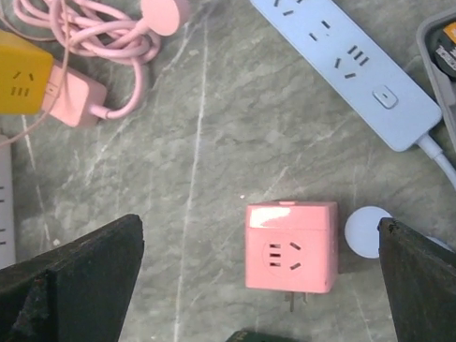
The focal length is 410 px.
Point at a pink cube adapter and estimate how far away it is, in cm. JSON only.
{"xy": [290, 227], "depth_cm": 27.7}
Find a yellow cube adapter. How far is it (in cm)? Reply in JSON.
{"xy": [11, 62], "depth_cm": 33.1}
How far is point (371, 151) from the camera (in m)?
0.322
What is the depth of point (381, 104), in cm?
29.4
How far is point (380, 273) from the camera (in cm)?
31.8
